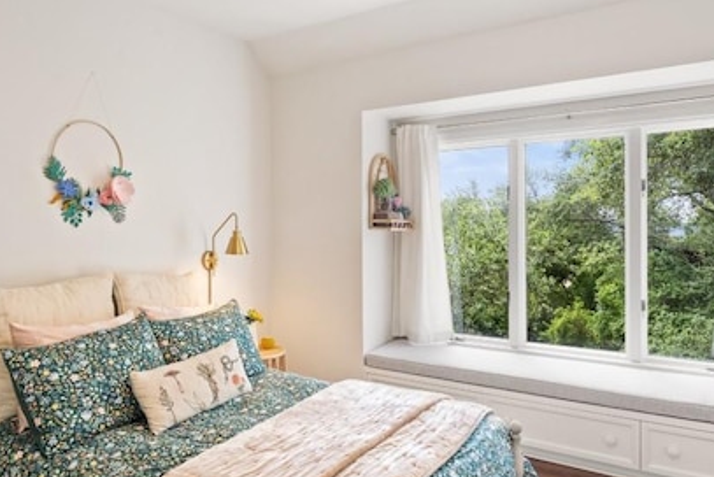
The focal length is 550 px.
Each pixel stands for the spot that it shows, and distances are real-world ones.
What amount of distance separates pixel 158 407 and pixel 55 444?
386 mm

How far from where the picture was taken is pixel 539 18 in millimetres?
3117

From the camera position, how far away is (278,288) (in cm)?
408

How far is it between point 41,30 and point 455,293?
3117 millimetres

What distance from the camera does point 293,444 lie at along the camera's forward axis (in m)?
1.96

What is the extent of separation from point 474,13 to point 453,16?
4.8 inches

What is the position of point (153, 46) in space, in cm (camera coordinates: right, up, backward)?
(-119, 113, -312)

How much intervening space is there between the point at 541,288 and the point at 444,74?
1608 millimetres

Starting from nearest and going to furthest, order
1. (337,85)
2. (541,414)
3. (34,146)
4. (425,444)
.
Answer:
(425,444) → (34,146) → (541,414) → (337,85)

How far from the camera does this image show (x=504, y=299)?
4003mm

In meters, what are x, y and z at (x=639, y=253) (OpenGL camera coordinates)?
(1.74, -0.09, -3.55)

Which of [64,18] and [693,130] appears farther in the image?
[693,130]

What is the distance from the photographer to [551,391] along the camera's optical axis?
126 inches

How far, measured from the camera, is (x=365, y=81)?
146 inches

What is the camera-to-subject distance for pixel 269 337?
13.0 ft

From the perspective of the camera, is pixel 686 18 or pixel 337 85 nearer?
pixel 686 18

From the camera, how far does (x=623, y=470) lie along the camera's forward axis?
3.05 meters

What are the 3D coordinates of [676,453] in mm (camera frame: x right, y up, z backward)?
(1589, -1075, -2890)

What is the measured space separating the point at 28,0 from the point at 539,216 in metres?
3.30

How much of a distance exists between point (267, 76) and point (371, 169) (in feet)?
3.45

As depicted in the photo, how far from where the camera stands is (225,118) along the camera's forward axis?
3.66m

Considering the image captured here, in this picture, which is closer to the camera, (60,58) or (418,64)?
(60,58)

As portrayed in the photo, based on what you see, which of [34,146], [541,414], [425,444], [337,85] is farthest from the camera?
[337,85]
